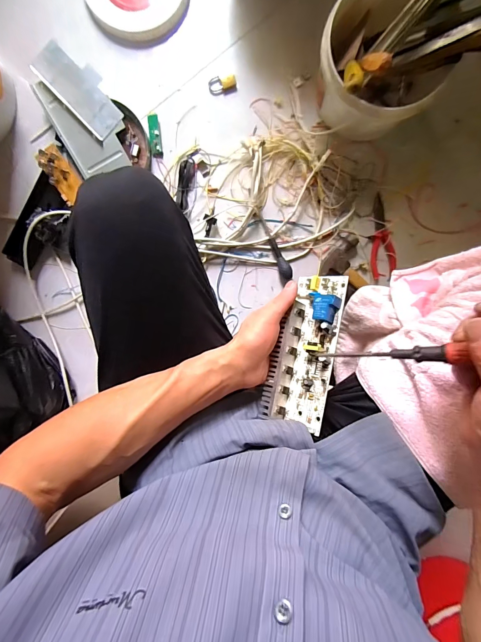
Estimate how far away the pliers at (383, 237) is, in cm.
71.7
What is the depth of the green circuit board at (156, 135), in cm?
70.0
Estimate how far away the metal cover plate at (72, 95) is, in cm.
66.5
